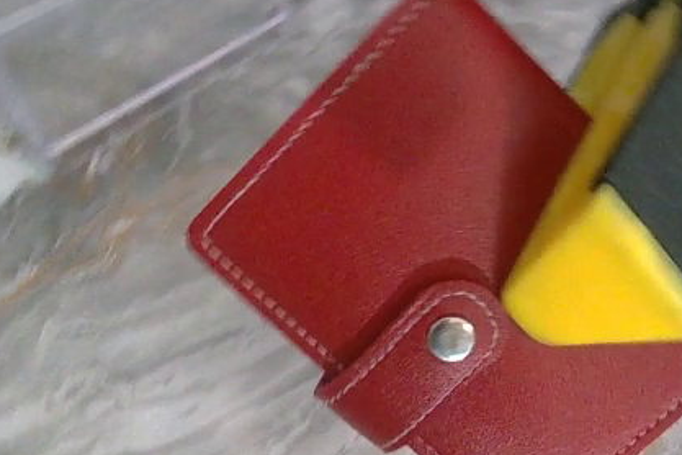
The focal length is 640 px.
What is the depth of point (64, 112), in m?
0.212
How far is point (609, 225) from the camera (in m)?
0.105
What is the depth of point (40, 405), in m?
0.191
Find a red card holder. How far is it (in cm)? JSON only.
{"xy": [380, 221], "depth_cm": 12.8}
